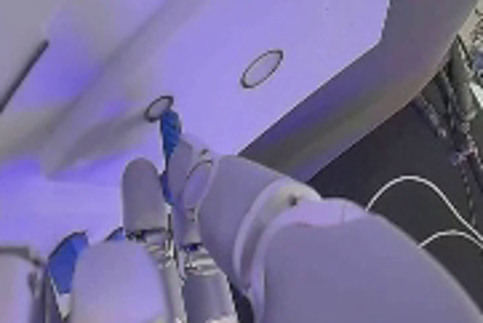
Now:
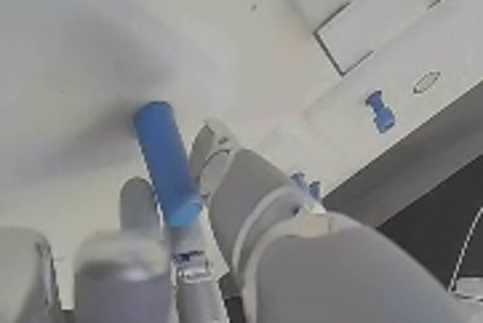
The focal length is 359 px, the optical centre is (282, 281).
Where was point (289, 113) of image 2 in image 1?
out of view
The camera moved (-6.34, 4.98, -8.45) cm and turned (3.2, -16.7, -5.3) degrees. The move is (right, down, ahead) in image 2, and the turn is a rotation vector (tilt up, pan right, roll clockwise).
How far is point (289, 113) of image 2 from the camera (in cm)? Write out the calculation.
Same point in image 1: out of view, so can't triangulate
Depth ~ 20.2 cm
